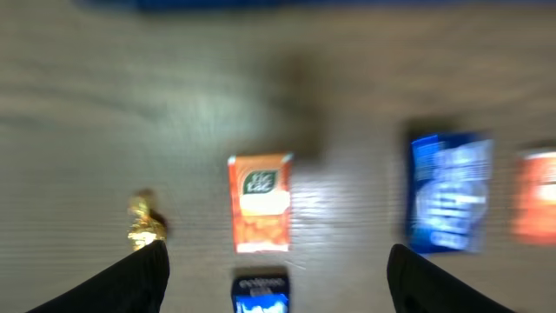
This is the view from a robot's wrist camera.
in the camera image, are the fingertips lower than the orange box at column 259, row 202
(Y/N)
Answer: Y
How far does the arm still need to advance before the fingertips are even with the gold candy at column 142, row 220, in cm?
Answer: 6.7
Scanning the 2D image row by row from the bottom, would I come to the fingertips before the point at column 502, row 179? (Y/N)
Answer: Y
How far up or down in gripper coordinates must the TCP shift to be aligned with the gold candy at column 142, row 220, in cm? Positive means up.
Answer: -4.2
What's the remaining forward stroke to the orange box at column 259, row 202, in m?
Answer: 0.063
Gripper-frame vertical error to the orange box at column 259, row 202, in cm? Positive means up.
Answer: -2.1
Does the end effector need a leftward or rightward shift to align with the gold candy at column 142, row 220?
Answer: left
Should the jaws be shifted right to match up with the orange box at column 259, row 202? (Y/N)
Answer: N
